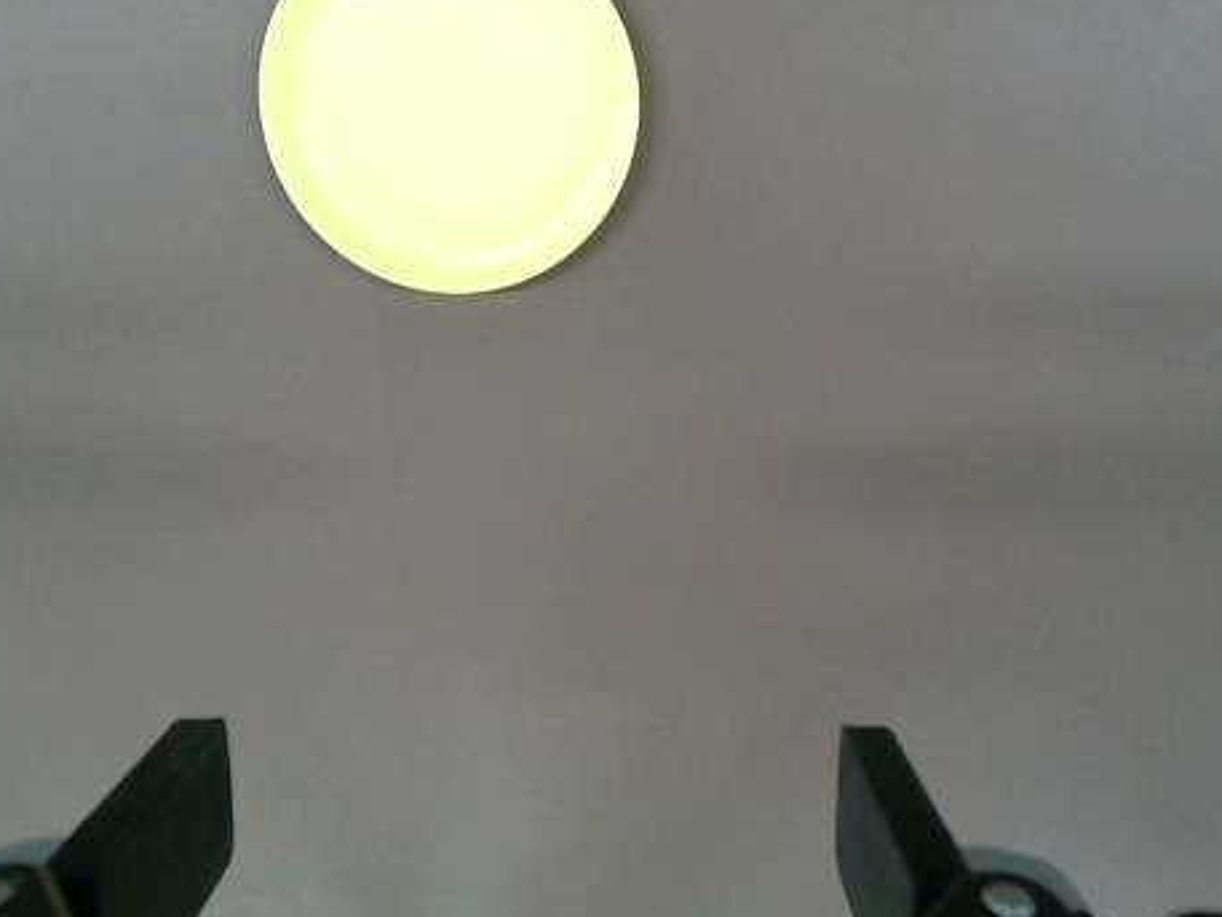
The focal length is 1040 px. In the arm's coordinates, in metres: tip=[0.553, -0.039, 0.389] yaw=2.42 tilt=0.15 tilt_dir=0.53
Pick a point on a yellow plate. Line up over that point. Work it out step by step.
Yellow plate: pixel (450, 65)
Spot straight below the gripper: (621, 294)
Error right in the picture ≈ -0.083 m
Error up in the picture ≈ 0.117 m
Picture right, in the arm's axes = (cos(yaw), sin(yaw)) = (cos(2.42), sin(2.42)) = (-0.751, 0.661)
Picture up, in the arm's axes = (-sin(yaw), cos(yaw)) = (-0.661, -0.751)
Move = error right × picture right + error up × picture up = -0.083 × (-0.751, 0.661) + 0.117 × (-0.661, -0.751) = (-0.015, -0.143) m
Target = tip + move = (0.553, -0.039) + (-0.015, -0.143) = (0.538, -0.182) m
Length of the move = √((-0.015)² + (-0.143)²) = 0.144 m
Lined up before the move (within 0.02 m)? 0.144 ≥ 0.02, so no
